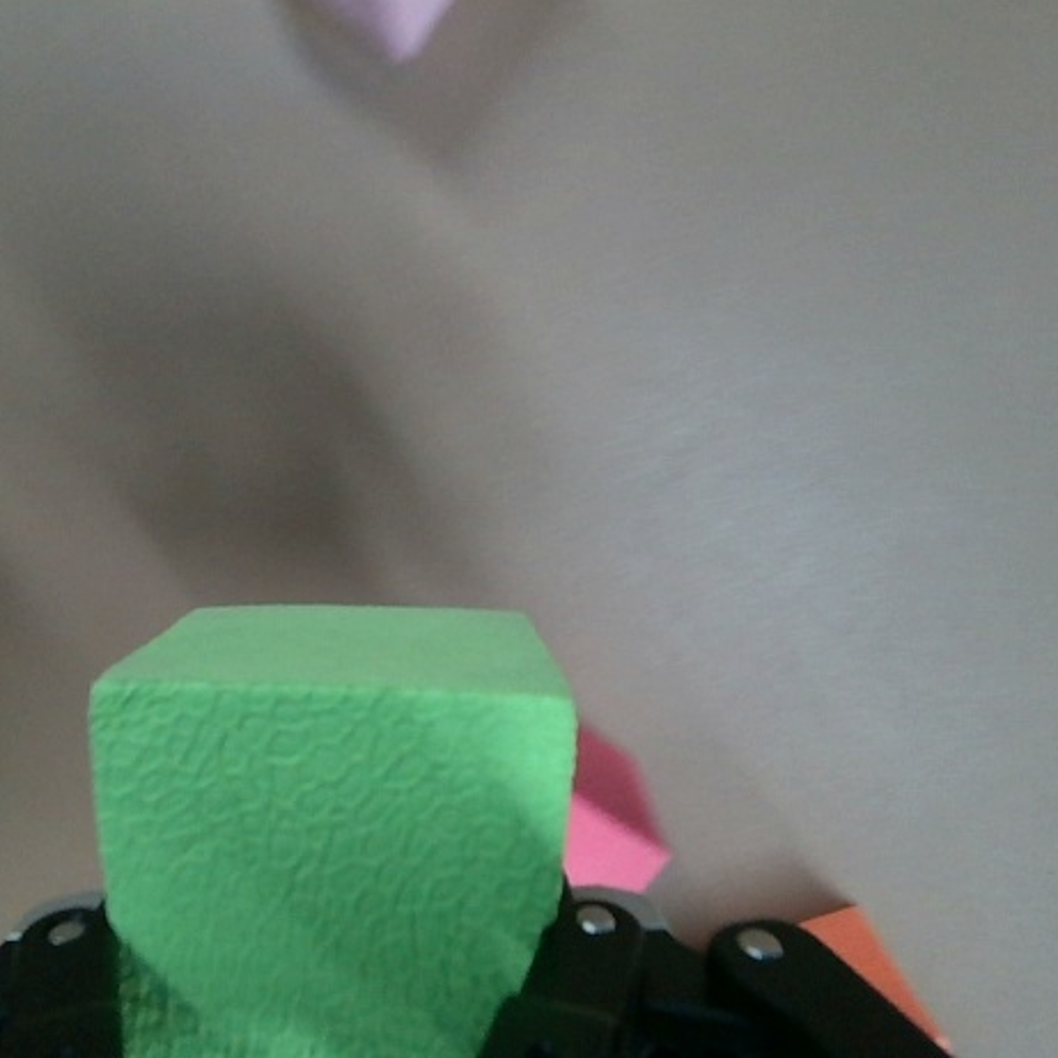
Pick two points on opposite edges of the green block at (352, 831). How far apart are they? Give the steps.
True size: about 5.6 cm
Edge pixels: (99, 831), (563, 831)
Size in pixels = 563 - 99 = 464 px
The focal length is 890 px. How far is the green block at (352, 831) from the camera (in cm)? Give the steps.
Distance = focal length * true size / size in pixels = 890 * 5.6 / 464 = 10.7 cm
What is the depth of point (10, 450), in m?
0.29
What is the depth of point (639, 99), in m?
0.26
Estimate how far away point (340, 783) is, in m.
0.10
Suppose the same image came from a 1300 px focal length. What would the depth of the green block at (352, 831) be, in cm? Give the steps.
Distance = focal length * true size / size in pixels = 1300 * 5.6 / 464 = 15.7 cm
